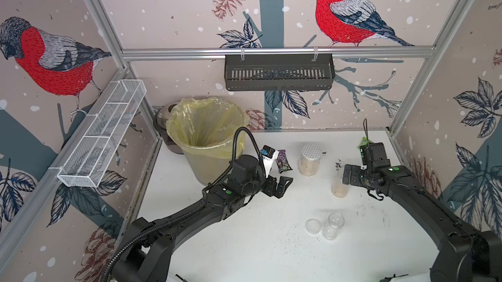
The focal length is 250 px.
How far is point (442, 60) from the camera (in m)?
0.943
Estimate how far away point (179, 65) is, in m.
1.012
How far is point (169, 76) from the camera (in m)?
1.053
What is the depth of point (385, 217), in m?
0.935
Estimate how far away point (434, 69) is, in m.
0.982
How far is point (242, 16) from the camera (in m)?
0.882
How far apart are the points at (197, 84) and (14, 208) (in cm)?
73.1
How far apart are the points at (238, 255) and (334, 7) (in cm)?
92.8
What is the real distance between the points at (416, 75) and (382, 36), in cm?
25.0
